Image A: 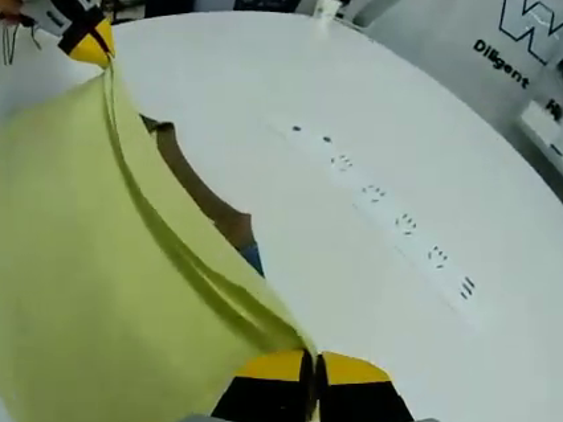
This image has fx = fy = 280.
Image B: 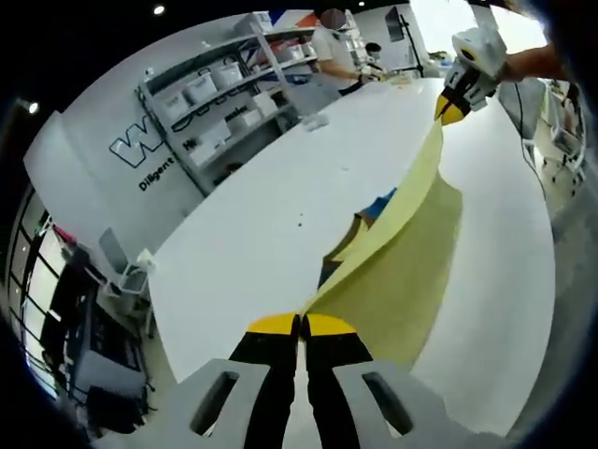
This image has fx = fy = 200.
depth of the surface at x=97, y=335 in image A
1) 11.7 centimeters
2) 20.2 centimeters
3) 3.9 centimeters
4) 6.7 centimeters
1
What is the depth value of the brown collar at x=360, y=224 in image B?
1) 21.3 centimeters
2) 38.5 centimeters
2
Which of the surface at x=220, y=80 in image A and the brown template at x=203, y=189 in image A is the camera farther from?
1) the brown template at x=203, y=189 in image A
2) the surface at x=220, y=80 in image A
2
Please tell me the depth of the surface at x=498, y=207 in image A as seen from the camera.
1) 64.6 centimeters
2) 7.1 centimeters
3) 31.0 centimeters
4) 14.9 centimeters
3
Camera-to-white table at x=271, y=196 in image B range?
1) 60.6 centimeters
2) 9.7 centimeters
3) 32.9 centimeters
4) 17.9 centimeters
1
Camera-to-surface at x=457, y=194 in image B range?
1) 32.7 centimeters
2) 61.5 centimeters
1
